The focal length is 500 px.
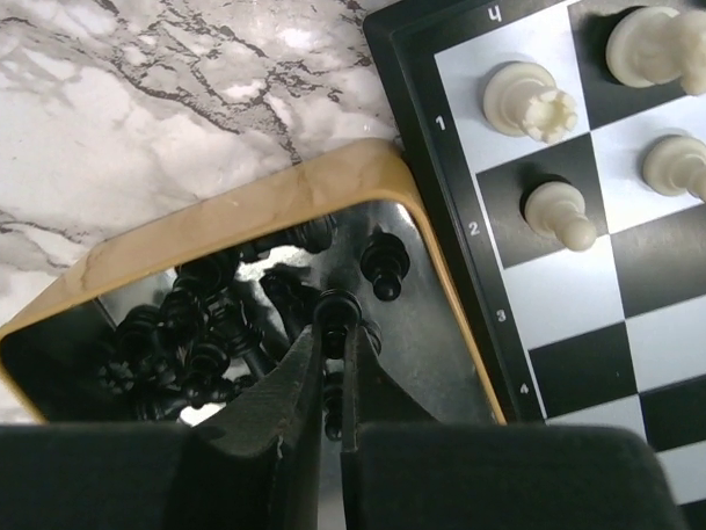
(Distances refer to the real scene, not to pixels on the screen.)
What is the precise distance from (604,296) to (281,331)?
0.105m

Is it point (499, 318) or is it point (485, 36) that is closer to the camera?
point (485, 36)

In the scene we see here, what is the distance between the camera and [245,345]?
16.7 centimetres

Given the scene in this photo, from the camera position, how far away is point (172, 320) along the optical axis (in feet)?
0.522

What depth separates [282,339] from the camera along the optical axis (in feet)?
0.576

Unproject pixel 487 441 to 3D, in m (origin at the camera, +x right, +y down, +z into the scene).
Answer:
(0.009, 0.012, 0.033)

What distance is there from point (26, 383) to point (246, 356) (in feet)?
0.205

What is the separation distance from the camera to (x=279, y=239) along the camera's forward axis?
0.151 m

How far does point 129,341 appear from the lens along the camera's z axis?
0.533 ft

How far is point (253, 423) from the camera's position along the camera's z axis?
0.077m

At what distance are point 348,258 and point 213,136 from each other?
2.17 inches

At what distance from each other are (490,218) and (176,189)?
9.6cm

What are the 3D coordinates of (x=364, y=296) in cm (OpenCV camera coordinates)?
(0.4, 1.1, 17.0)

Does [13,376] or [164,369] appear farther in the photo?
[164,369]

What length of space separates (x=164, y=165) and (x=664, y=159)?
141 mm

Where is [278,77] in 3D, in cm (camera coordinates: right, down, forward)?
(-2.1, -5.3, 14.2)

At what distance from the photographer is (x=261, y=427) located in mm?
76

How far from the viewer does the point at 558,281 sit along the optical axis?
5.93 inches

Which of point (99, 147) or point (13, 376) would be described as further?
point (99, 147)

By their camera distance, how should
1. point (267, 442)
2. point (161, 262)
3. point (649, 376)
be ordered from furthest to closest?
point (649, 376) > point (161, 262) > point (267, 442)

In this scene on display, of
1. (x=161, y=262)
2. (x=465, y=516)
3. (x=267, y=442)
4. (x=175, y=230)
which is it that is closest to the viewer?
(x=465, y=516)

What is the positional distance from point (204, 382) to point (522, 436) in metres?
0.150

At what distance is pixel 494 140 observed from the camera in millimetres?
132
